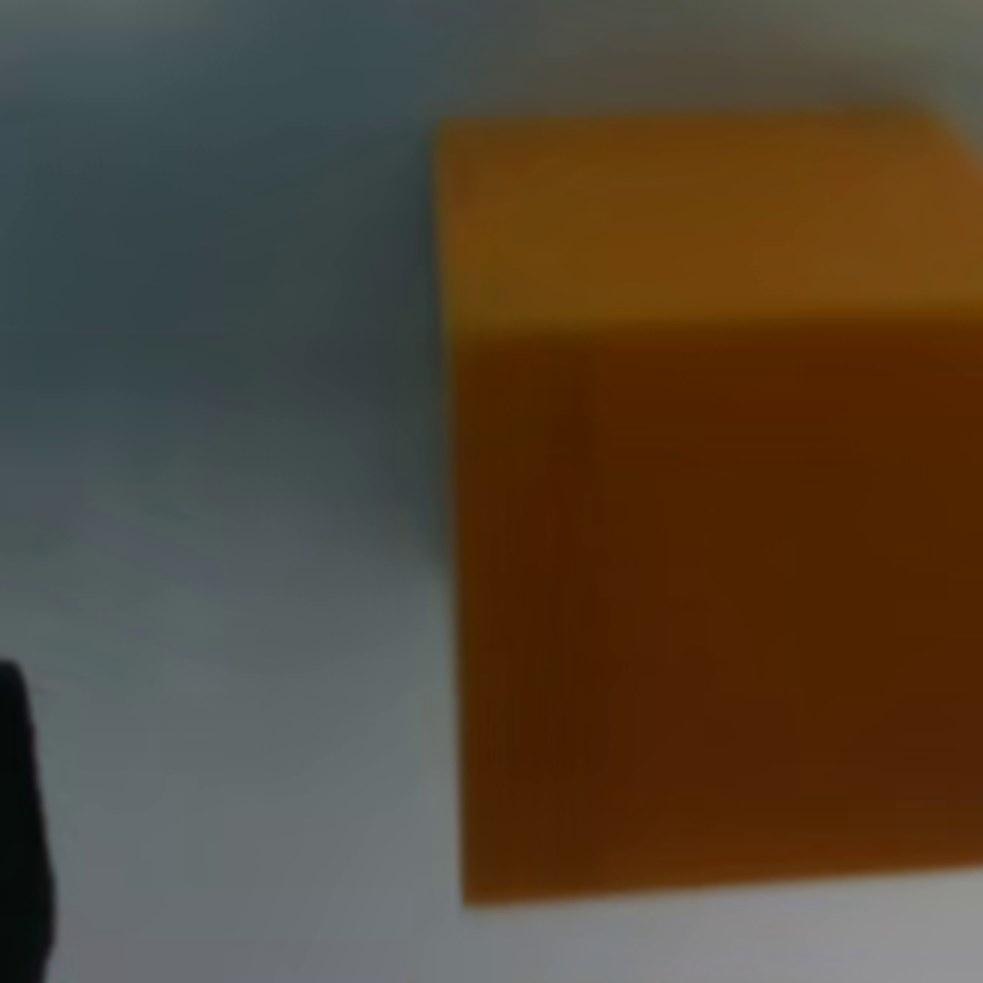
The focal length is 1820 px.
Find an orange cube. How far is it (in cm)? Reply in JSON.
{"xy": [777, 365], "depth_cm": 10.7}
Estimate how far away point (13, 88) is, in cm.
13.3
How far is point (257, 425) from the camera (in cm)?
14.5
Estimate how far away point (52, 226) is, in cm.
13.8
